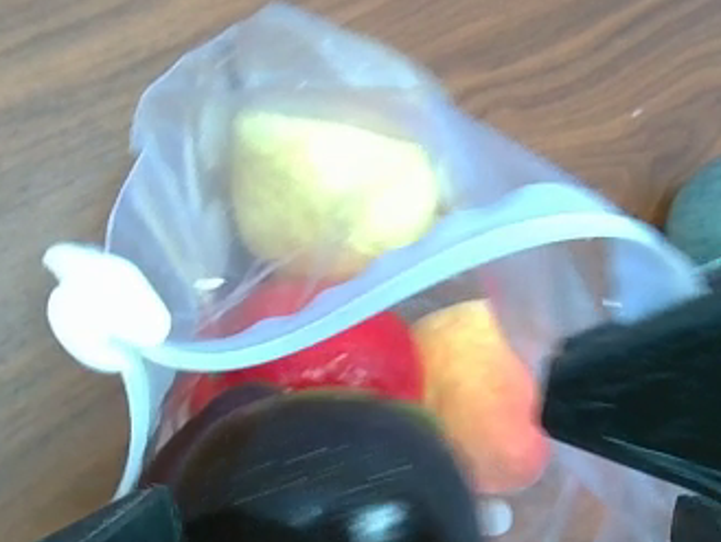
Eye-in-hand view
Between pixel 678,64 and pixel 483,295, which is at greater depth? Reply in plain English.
It's pixel 678,64.
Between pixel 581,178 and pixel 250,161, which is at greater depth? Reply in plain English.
It's pixel 581,178.
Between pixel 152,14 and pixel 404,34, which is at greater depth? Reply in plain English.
It's pixel 404,34.
